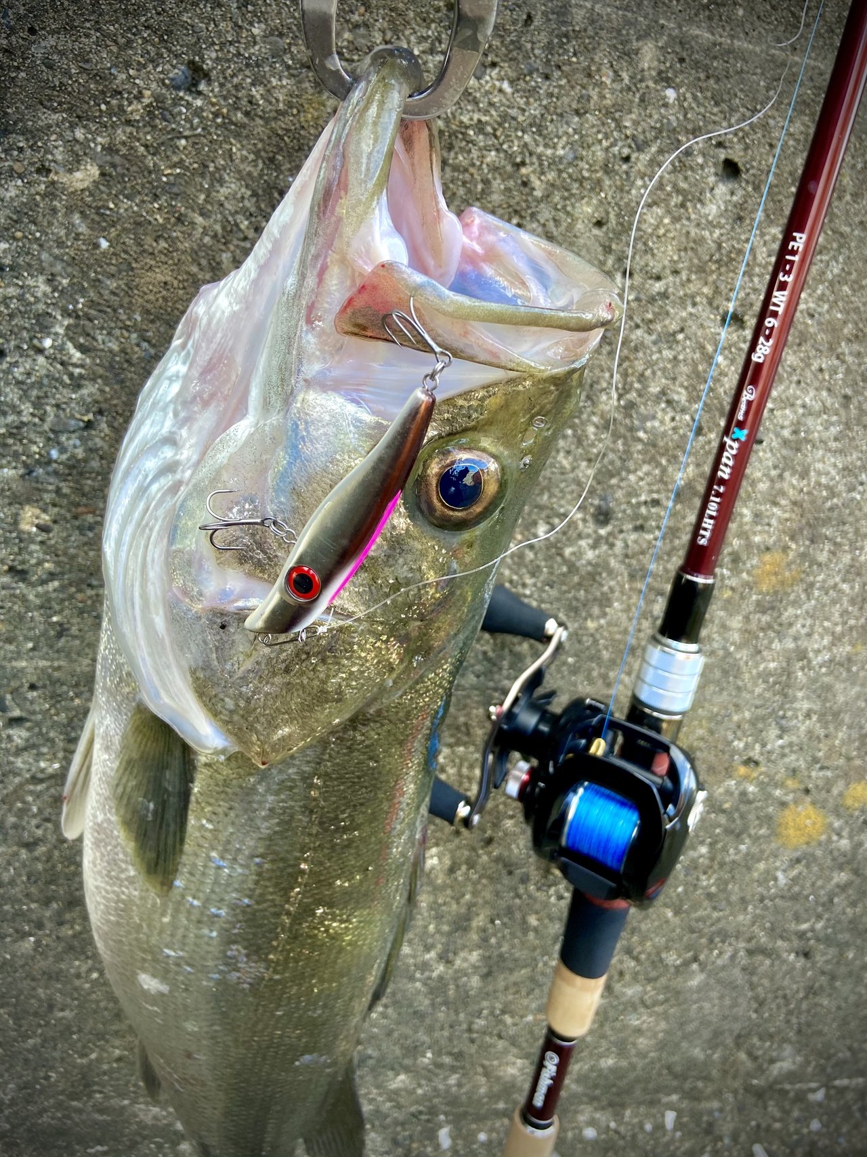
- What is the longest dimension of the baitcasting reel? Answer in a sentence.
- I make the baitcasting reel about 14.1 centimeters.
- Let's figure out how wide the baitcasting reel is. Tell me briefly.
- 9.1 centimeters
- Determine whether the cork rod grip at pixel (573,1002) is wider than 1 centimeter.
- Yes
